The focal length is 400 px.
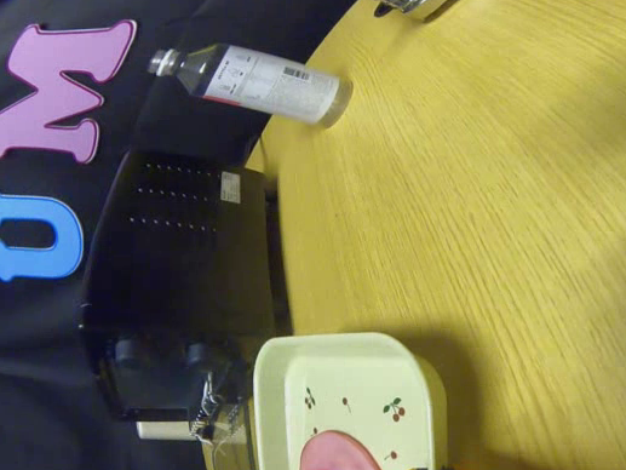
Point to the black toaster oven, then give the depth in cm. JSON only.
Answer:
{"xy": [179, 275], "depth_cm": 34.0}

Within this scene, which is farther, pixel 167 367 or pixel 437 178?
pixel 167 367

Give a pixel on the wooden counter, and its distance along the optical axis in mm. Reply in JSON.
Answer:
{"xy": [615, 225], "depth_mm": 111}

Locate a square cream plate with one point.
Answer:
(349, 397)

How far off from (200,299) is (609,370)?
1.000 ft

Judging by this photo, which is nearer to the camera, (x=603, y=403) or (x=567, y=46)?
(x=603, y=403)

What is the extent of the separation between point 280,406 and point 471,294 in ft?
0.518

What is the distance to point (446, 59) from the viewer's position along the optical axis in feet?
0.775

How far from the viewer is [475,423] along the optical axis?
14.5 centimetres

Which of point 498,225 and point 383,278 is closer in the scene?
point 498,225

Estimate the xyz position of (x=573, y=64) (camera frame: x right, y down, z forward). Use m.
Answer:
(0.109, -0.101, 0.142)

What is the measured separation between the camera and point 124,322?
285 mm

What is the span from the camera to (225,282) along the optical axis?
356mm

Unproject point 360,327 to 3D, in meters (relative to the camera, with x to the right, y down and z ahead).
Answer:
(0.030, 0.069, 0.250)

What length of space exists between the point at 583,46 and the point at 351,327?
23.8cm

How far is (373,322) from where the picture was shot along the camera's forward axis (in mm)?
235

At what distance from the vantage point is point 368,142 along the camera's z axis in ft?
0.980

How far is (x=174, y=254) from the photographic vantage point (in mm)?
355

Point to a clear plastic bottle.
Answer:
[258,84]

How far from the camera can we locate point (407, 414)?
0.503ft

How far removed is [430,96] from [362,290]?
0.504 feet
